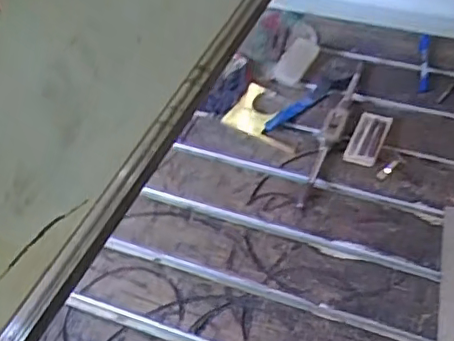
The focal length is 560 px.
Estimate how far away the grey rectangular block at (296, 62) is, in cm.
97.2
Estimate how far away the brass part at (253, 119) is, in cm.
90.9
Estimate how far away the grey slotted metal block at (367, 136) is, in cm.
85.6
